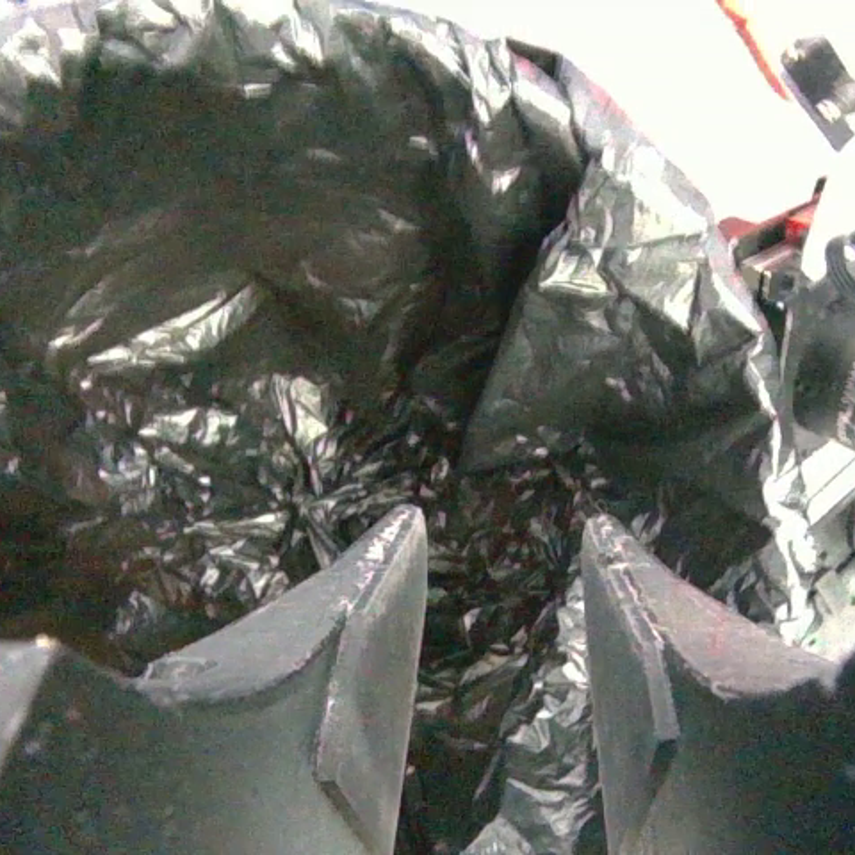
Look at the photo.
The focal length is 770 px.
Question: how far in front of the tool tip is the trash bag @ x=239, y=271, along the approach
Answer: 16.2 cm.

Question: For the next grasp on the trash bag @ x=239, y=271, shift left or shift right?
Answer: Left.

